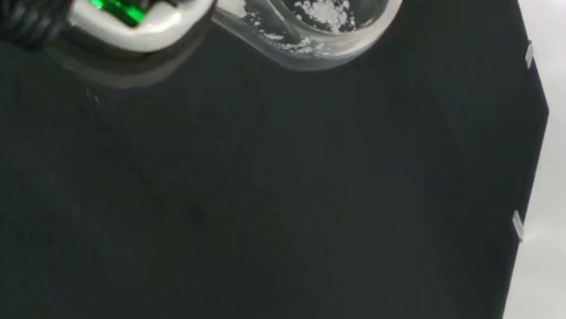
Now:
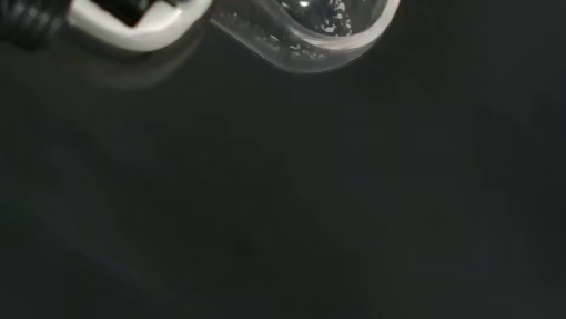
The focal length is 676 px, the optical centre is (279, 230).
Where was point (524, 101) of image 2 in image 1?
[468, 131]
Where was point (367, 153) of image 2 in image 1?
[327, 149]
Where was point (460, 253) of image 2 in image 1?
[386, 261]
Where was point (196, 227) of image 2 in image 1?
[161, 185]
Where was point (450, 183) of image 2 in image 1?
[391, 194]
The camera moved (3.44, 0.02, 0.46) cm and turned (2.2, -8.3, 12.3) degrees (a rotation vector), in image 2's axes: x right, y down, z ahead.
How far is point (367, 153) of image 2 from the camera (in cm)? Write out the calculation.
Same point in image 1: (327, 149)
Lens distortion: small
With the camera's turn undone = (327, 149) rotated by (-2.2, 8.3, -12.3) degrees = (410, 155)
Parallax in x = 410 - 367 = 43 px
Pixels from centre = 410 - 279 = 131 px
Depth = (focal length * move right - pixels from centre * move ahead) / parallax = (676 * 3.44 - 131 * 0.46) / 43 = (2325.44 - 60.26) / 43 = 2265.18 / 43 = 52.7 cm
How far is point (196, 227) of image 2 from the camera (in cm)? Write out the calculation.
Same point in image 1: (161, 185)
Lens distortion: small
With the camera's turn undone = (161, 185) rotated by (-2.2, 8.3, -12.3) degrees = (255, 227)
Parallax in x = 255 - 196 = 59 px
Pixels from centre = 255 - 279 = -24 px
Depth = (focal length * move right - pixels from centre * move ahead) / parallax = (676 * 3.44 - (-24) * 0.46) / 59 = (2325.44 - (-11.04)) / 59 = 2336.48 / 59 = 39.6 cm
